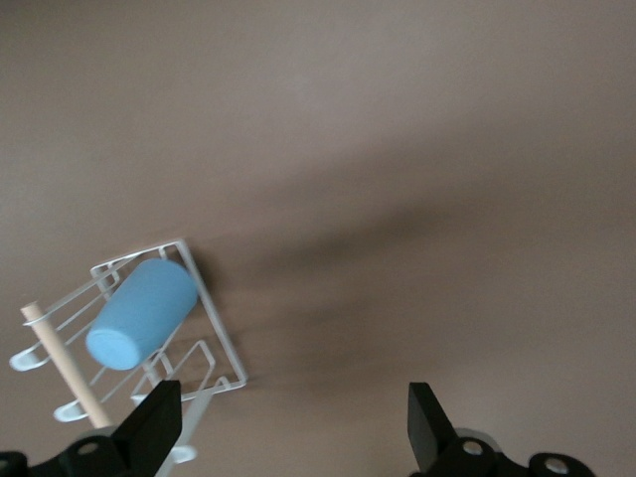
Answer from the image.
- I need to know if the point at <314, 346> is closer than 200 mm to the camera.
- no
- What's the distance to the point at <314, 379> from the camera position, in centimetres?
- 54.2 cm from the camera.
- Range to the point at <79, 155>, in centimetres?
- Depth: 45.9 cm.
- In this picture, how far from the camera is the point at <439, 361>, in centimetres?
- Approximately 51.4 cm.
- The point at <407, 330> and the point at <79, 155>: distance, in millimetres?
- They're about 461 mm apart.
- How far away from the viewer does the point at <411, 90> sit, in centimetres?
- 40.5 cm or so.
